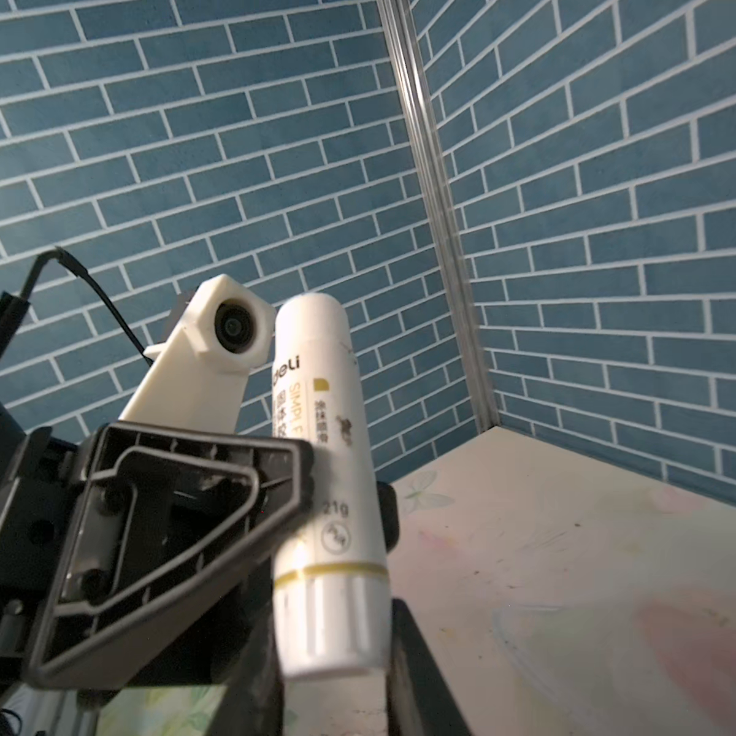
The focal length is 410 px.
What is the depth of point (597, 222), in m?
0.507
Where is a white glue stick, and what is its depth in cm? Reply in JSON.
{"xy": [333, 596], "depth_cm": 8.1}
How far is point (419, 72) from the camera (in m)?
0.674
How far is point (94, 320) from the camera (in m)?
0.585
